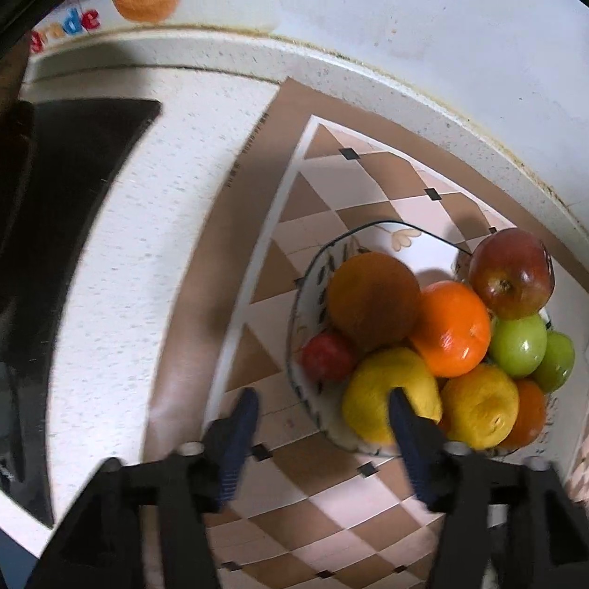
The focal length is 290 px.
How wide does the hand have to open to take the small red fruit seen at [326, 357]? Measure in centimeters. Approximately 2.9 cm
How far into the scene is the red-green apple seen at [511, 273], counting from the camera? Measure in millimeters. Approximately 150 mm
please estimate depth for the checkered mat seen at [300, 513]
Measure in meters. Approximately 0.182 m
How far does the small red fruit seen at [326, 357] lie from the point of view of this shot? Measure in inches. Approximately 6.0 in
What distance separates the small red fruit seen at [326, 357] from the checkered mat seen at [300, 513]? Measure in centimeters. Approximately 13.2 cm
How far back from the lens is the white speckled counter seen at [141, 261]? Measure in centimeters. Approximately 16.6 cm
